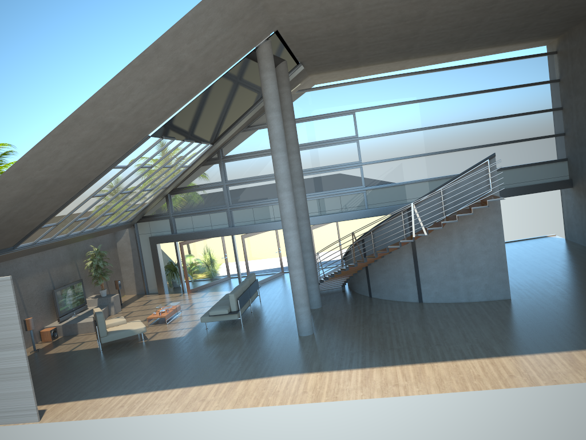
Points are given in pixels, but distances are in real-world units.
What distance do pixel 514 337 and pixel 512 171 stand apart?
9.36 m

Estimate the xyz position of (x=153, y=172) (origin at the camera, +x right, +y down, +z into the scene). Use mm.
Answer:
(-4199, -1423, 15292)

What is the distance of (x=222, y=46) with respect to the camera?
10.3 m

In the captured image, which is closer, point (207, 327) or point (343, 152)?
point (207, 327)

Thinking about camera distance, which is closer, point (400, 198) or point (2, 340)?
point (2, 340)

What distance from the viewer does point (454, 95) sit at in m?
17.6

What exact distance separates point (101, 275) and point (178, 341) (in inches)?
232

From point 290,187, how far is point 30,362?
8284 mm

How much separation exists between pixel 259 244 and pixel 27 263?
25.3 ft

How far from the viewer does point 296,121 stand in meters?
17.9

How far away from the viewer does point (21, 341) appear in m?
9.25

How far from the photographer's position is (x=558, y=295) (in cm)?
1231

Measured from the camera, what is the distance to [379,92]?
17.6m

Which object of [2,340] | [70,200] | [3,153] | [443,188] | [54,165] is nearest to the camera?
[2,340]

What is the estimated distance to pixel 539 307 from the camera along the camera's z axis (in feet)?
38.2

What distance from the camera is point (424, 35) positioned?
1416 centimetres

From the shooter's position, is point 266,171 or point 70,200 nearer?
point 70,200

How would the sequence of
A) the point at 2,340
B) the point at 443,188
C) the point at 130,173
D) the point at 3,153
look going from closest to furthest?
the point at 2,340 < the point at 443,188 < the point at 130,173 < the point at 3,153

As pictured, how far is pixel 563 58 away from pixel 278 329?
13.1 metres

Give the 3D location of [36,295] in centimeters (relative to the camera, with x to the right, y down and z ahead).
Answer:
(-775, 230, 1536)

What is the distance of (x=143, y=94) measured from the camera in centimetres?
981

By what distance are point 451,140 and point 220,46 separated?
10315 mm

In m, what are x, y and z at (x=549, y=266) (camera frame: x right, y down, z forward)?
(7.73, 1.39, 15.32)
